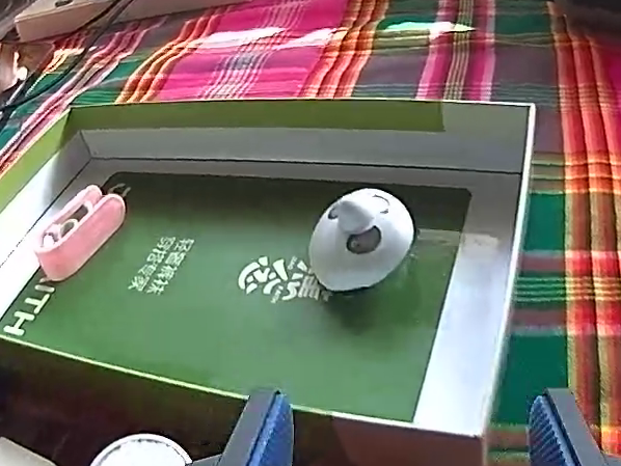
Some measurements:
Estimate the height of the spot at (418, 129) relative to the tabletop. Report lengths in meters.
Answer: 0.024
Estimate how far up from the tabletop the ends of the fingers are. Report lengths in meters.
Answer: 0.056
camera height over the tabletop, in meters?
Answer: 0.170
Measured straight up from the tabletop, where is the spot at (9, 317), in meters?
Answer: 0.000
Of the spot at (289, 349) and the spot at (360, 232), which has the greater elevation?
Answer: spot at (360, 232)
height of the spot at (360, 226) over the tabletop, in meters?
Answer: 0.022
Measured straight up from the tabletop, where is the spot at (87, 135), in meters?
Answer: 0.018
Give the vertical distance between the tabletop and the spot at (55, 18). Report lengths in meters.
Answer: 0.017
